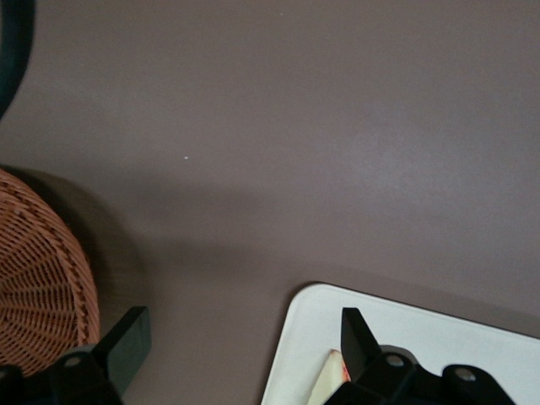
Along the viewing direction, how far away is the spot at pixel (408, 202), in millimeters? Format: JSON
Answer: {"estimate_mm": 329}
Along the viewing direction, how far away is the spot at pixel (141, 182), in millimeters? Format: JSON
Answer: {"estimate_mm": 327}
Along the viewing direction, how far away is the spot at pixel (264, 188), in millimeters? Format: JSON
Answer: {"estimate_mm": 328}
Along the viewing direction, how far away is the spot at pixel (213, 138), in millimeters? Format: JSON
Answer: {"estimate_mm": 323}
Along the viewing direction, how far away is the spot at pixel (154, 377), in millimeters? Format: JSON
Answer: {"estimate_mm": 349}
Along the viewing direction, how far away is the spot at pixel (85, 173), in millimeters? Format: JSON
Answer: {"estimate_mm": 326}
